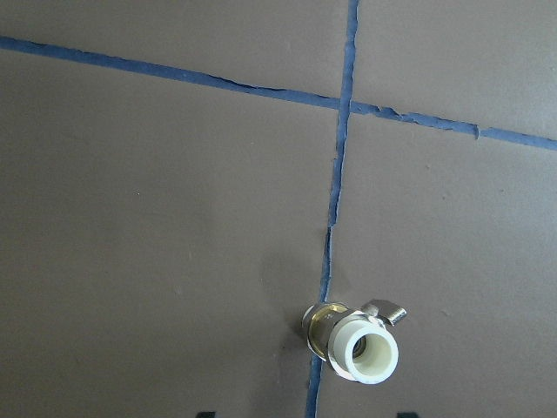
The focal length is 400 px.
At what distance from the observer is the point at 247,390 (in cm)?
30.9

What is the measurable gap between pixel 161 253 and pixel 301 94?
0.17 metres

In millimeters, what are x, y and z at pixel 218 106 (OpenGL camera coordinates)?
(-48, 84, -327)

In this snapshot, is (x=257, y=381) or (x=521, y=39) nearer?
(x=257, y=381)

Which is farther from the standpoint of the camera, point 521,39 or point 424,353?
point 521,39

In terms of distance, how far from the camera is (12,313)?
0.940 ft

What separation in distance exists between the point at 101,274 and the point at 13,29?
19.9 centimetres

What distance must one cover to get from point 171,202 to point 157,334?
10.0 cm

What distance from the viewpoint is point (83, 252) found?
0.30 m

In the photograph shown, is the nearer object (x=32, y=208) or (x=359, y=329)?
(x=359, y=329)

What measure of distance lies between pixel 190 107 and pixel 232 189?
0.07 metres

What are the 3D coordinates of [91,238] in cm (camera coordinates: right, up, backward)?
(-13.9, -2.0, -30.1)

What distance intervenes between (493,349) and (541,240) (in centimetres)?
10.8

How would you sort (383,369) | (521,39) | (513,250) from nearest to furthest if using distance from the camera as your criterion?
(383,369) → (513,250) → (521,39)

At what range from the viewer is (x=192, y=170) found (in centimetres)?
31.9

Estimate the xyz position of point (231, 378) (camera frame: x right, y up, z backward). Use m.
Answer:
(-0.036, -0.127, -0.308)

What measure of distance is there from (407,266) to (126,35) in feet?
0.97

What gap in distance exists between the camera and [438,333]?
13.36 inches

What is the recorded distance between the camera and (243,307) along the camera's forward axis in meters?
0.32

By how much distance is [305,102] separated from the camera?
340mm

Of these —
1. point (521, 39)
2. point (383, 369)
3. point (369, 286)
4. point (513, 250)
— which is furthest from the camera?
point (521, 39)

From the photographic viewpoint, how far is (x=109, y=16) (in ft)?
1.05

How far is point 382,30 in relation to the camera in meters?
0.36
